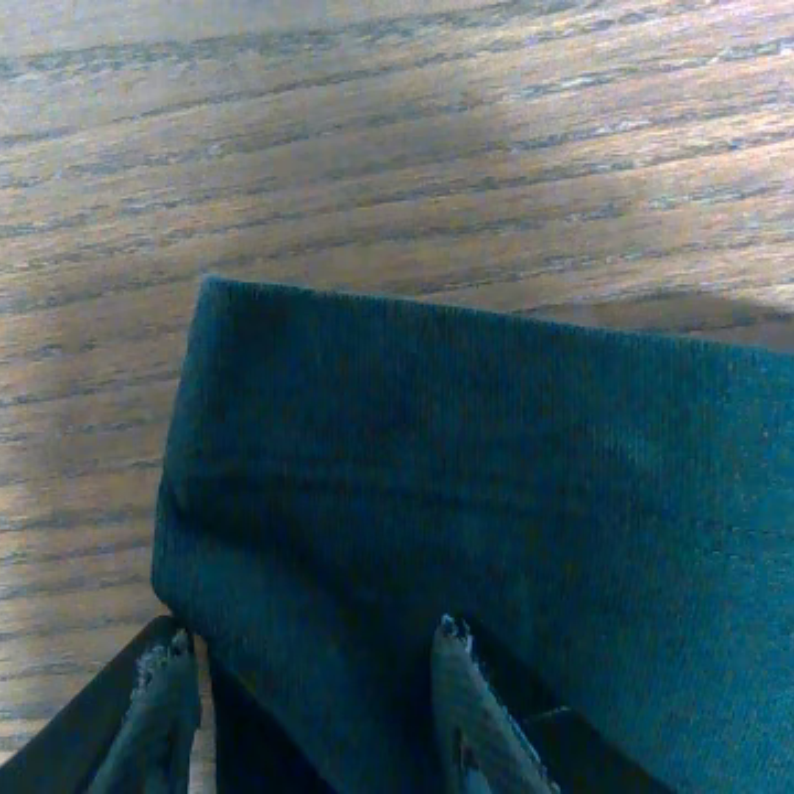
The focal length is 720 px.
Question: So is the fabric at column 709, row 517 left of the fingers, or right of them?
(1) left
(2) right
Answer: 2

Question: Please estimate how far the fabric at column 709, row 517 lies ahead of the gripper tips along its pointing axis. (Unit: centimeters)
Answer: 0.6 cm

